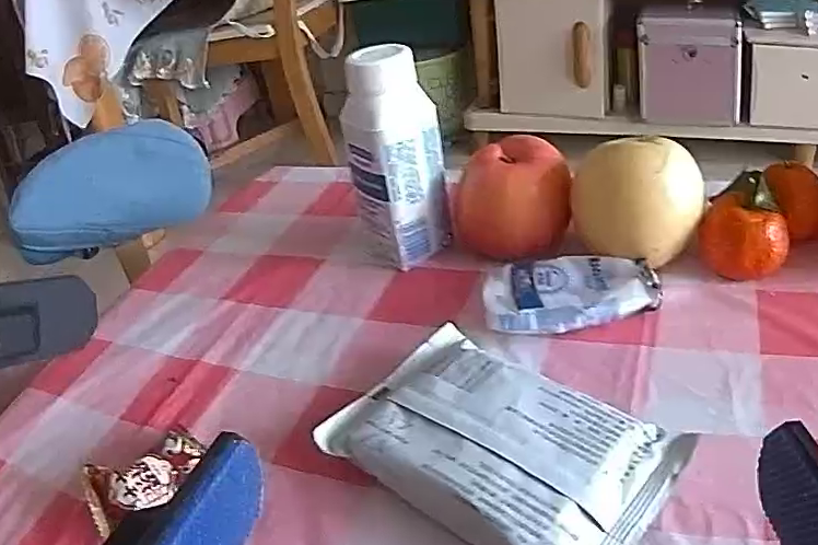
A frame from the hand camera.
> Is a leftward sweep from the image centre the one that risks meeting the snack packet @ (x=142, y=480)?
yes
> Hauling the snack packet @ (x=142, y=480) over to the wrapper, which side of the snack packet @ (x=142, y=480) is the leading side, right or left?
right
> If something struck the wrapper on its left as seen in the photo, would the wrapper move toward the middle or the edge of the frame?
the edge
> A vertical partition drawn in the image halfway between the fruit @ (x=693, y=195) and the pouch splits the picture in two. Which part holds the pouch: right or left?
left
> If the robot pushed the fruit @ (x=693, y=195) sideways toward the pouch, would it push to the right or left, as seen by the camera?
left
